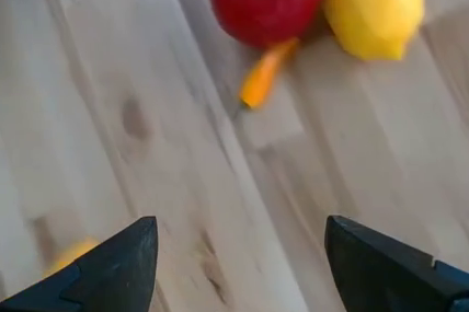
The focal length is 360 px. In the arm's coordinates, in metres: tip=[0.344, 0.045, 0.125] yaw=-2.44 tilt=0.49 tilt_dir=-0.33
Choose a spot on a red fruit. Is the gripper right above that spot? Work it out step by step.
Red fruit: at (265, 4)
Spot straight below the gripper: (283, 210)
Gap right in the image: about -0.004 m
Gap up in the image: about 0.110 m
Image right, in the arm's axes = (cos(yaw), sin(yaw)) = (cos(-2.44), sin(-2.44)) = (-0.764, -0.645)
Image up, in the arm's axes = (-sin(yaw), cos(yaw)) = (0.645, -0.764)
Move = gap right * image right + gap up * image up = -0.004 * (-0.764, -0.645) + 0.110 * (0.645, -0.764) = (0.074, -0.081) m
New position = tip + move = (0.344, 0.045) + (0.074, -0.081) = (0.418, -0.036) m
Length of the move = sqrt(0.074^2 + (-0.081)^2) = 0.110 m
Lined up (within 0.02 m)? 0.110 >= 0.02, so no
